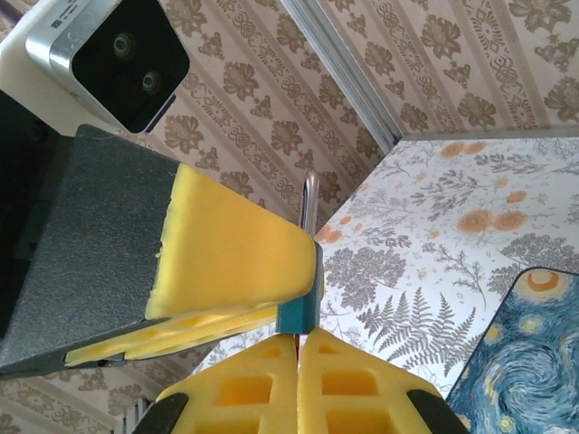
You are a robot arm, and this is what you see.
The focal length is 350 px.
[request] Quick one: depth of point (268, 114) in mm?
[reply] 675mm
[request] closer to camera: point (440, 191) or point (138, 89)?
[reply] point (138, 89)
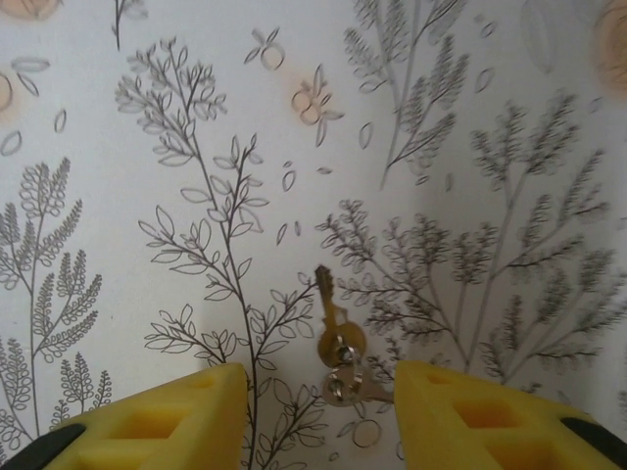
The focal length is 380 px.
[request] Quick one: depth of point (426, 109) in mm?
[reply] 103mm
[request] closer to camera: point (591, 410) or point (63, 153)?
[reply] point (63, 153)
